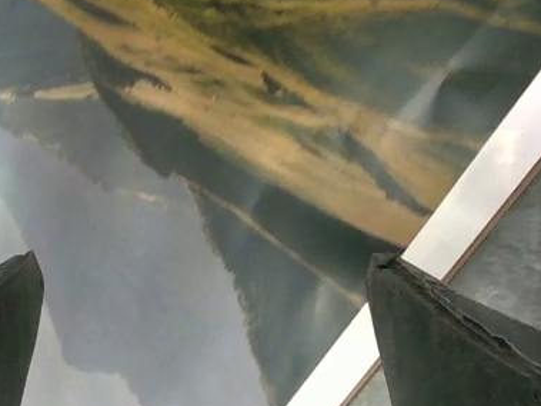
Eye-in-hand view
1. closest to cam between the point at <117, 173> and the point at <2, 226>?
the point at <117, 173>
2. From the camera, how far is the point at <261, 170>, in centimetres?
roughly 20.5 centimeters
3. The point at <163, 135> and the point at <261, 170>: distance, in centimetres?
roughly 4.3 centimeters
